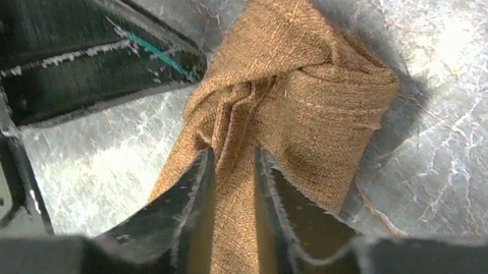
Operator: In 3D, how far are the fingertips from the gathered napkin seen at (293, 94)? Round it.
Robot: My estimate: 1 inch.
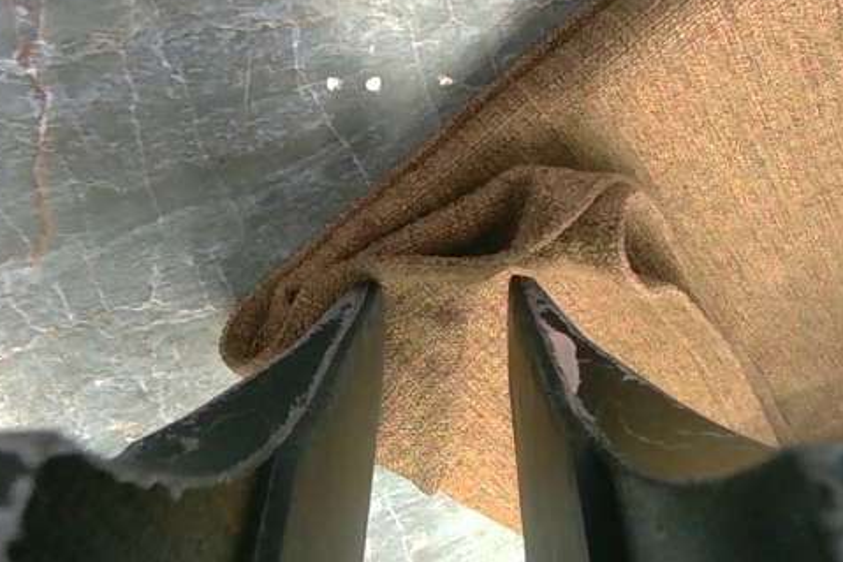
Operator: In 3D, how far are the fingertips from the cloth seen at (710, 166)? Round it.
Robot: My estimate: 3 inches.
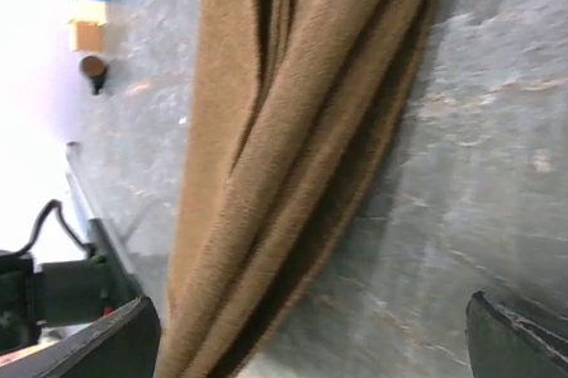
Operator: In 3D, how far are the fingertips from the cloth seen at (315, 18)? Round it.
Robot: My estimate: 3 inches.
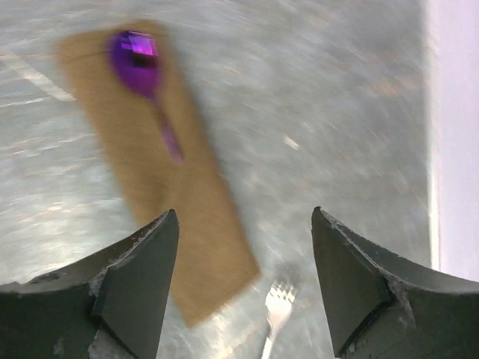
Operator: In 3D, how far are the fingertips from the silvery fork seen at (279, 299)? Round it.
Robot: My estimate: 7 inches.
